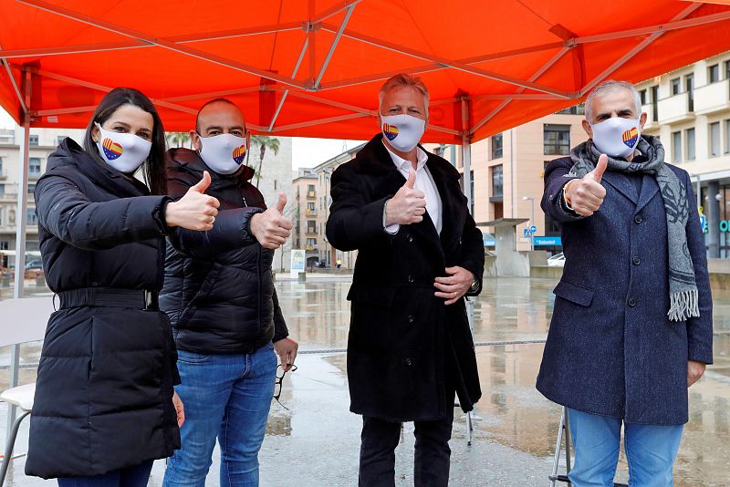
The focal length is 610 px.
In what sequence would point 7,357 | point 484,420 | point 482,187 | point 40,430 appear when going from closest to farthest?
point 40,430 → point 484,420 → point 7,357 → point 482,187

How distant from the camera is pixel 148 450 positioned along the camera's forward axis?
1889 millimetres

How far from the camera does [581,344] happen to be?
2395mm

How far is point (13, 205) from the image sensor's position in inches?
2702

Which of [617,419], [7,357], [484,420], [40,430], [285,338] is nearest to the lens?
[40,430]

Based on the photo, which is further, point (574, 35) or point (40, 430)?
point (574, 35)

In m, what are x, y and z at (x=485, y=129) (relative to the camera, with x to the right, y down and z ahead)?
(1.04, -0.98, 5.28)

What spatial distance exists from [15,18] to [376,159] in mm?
2308

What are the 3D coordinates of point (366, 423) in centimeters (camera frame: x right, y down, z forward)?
(1, 78, 265)

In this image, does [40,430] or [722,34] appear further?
[722,34]

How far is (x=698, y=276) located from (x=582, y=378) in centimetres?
59

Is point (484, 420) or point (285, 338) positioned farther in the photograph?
point (484, 420)

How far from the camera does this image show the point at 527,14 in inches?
147

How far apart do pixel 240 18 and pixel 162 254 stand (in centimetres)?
230

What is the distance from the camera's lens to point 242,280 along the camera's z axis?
260 centimetres

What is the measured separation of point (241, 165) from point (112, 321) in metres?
1.20

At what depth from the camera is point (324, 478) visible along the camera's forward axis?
3848 mm

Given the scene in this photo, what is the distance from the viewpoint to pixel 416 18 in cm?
391

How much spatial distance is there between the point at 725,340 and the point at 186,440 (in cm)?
958

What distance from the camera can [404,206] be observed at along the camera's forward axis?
2.23 metres

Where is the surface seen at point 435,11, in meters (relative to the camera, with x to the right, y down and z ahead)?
(0.44, -1.43, 3.79)

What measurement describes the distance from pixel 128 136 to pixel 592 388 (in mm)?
1915

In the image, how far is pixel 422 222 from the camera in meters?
2.60
